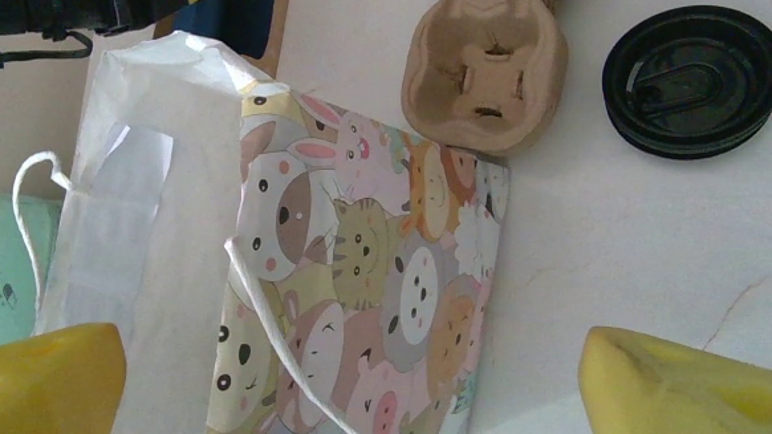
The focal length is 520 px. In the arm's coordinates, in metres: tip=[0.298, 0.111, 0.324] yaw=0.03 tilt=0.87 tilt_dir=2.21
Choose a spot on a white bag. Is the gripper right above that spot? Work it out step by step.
White bag: pixel (142, 203)
Going straight down, the gripper lands at: (613, 298)
Error right in the picture ~ -0.198 m
Error up in the picture ~ 0.051 m
Picture right, in the arm's axes = (cos(yaw), sin(yaw)) = (cos(0.03), sin(0.03)) = (1.000, 0.030)
Picture up, in the arm's axes = (-sin(yaw), cos(yaw)) = (-0.030, 1.000)
Move = error right * picture right + error up * picture up = -0.198 * (1.000, 0.030) + 0.051 * (-0.030, 1.000) = (-0.200, 0.045) m
New position = tip + move = (0.298, 0.111) + (-0.200, 0.045) = (0.098, 0.156) m
Length of the move = sqrt((-0.200)**2 + 0.045**2) = 0.205 m
Lined up (within 0.02 m)? 0.205 >= 0.02, so no
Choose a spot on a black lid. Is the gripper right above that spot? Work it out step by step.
Black lid: pixel (686, 80)
Going straight down, the gripper lands at: (613, 298)
Error right in the picture ~ 0.056 m
Error up in the picture ~ 0.131 m
Picture right, in the arm's axes = (cos(yaw), sin(yaw)) = (cos(0.03), sin(0.03)) = (1.000, 0.030)
Picture up, in the arm's axes = (-sin(yaw), cos(yaw)) = (-0.030, 1.000)
Move = error right * picture right + error up * picture up = 0.056 * (1.000, 0.030) + 0.131 * (-0.030, 1.000) = (0.052, 0.133) m
New position = tip + move = (0.298, 0.111) + (0.052, 0.133) = (0.350, 0.244) m
Length of the move = sqrt(0.052**2 + 0.133**2) = 0.143 m
Lined up (within 0.02 m)? 0.143 >= 0.02, so no
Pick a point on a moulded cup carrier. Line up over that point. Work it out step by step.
Moulded cup carrier: pixel (494, 4)
Going straight down, the gripper lands at: (613, 298)
Error right in the picture ~ -0.044 m
Error up in the picture ~ 0.191 m
Picture right, in the arm's axes = (cos(yaw), sin(yaw)) = (cos(0.03), sin(0.03)) = (1.000, 0.030)
Picture up, in the arm's axes = (-sin(yaw), cos(yaw)) = (-0.030, 1.000)
Move = error right * picture right + error up * picture up = -0.044 * (1.000, 0.030) + 0.191 * (-0.030, 1.000) = (-0.050, 0.190) m
New position = tip + move = (0.298, 0.111) + (-0.050, 0.190) = (0.248, 0.301) m
Length of the move = sqrt((-0.050)**2 + 0.190**2) = 0.196 m
Lined up before moving (within 0.02 m)? 0.196 >= 0.02, so no
